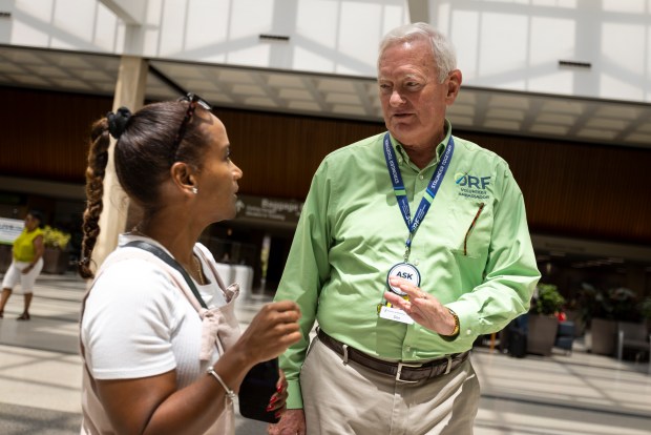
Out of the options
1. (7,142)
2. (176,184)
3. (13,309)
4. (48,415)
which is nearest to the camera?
(176,184)

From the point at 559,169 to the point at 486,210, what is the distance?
82.4 ft

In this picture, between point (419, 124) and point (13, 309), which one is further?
point (13, 309)

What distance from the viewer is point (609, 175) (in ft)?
85.3

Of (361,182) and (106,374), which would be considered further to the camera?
(361,182)

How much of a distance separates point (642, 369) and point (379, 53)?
54.7 ft

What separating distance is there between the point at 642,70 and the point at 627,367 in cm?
724

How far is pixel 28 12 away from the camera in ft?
56.1

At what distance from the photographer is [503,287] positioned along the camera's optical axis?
8.08 ft

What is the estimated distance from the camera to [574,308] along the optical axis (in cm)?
2845

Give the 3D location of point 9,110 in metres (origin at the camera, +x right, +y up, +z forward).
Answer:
(-13.27, 4.48, 28.94)

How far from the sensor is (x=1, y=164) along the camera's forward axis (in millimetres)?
30250

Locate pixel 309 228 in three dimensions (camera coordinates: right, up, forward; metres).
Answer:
(-0.06, -0.04, 2.69)

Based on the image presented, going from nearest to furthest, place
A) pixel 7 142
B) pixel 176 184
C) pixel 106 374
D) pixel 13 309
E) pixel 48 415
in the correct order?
pixel 106 374 → pixel 176 184 → pixel 48 415 → pixel 13 309 → pixel 7 142

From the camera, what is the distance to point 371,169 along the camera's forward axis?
2715 mm

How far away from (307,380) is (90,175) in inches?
44.8

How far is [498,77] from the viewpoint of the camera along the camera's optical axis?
49.9 feet

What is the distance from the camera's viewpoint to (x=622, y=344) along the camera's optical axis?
18.5 m

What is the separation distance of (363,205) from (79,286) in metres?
21.7

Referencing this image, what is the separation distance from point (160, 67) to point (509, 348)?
11.9 m

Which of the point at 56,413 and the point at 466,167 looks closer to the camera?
the point at 466,167

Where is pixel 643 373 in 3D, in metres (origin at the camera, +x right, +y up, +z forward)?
(7.34, -3.60, 15.90)

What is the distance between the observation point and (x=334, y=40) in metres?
15.9
